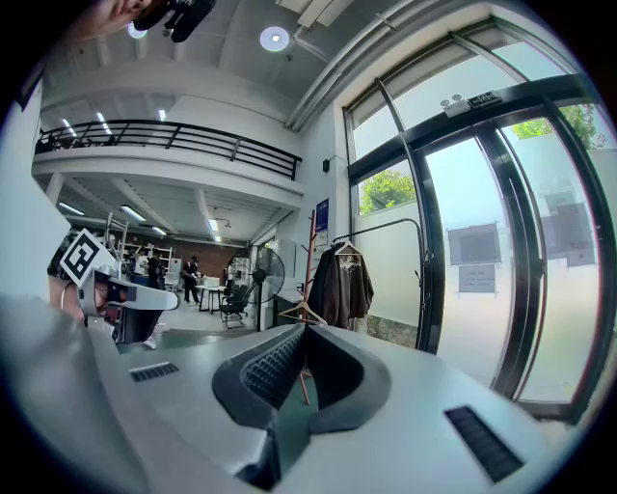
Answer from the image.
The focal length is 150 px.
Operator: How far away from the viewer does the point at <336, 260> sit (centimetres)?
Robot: Roughly 136.3 cm.
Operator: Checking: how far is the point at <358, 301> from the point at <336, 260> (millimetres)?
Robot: Roughly 501 mm.
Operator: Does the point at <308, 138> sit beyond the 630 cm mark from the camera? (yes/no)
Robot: No.
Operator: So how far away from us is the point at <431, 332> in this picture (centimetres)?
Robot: Roughly 93.4 cm.
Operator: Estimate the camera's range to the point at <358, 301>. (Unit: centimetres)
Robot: Roughly 141.8 cm.
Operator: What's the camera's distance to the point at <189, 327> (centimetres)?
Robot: Roughly 226.1 cm.
